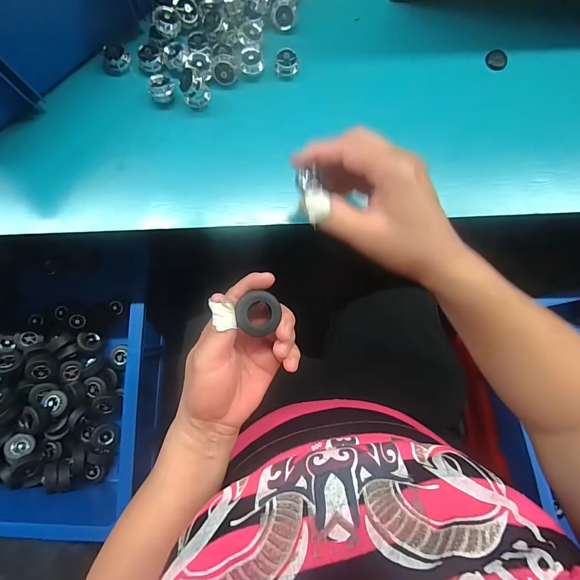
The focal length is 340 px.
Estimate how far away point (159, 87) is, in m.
0.318
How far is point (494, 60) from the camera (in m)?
0.349
